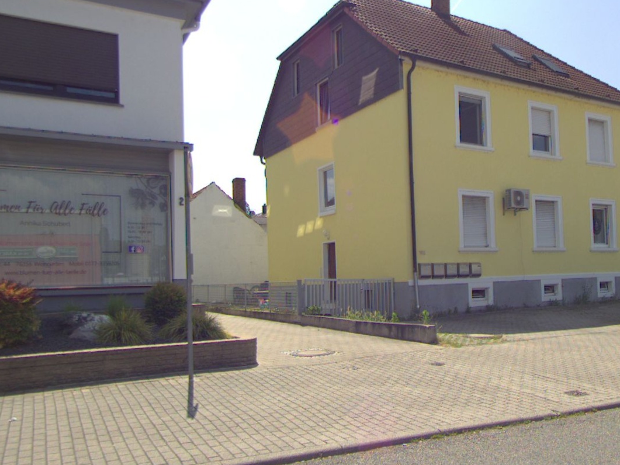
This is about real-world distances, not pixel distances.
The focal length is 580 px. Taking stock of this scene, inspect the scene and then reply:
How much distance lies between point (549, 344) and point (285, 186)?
1522cm

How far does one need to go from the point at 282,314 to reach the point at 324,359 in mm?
7302

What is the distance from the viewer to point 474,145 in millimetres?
17576

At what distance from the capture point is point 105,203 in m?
12.2

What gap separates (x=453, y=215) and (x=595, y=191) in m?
6.93

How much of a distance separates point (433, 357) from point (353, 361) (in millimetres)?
1170

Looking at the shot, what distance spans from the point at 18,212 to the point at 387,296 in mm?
9607

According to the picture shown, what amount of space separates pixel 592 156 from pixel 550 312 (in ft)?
27.0

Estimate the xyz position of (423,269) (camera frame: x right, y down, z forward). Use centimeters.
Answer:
(328, 103, 1621)

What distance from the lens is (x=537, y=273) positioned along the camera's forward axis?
18.5 metres

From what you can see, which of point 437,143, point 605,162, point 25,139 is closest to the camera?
point 25,139

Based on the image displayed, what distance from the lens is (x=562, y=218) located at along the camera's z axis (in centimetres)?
1928

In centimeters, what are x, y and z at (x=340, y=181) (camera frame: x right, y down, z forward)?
(106, -161, 1928)

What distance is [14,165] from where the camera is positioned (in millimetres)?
11593

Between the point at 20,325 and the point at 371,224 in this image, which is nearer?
the point at 20,325

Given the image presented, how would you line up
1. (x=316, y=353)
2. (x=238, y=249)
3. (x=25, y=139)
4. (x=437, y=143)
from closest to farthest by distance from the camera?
(x=316, y=353)
(x=25, y=139)
(x=437, y=143)
(x=238, y=249)

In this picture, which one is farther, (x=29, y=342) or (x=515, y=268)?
(x=515, y=268)

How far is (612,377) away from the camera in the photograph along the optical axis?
22.6ft

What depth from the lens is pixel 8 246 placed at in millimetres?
11399

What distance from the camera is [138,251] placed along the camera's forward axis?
12.4m

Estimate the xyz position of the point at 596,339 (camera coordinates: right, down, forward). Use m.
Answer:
(5.06, 1.81, 9.64)

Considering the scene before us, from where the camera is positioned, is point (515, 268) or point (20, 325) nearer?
point (20, 325)

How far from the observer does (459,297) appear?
660 inches
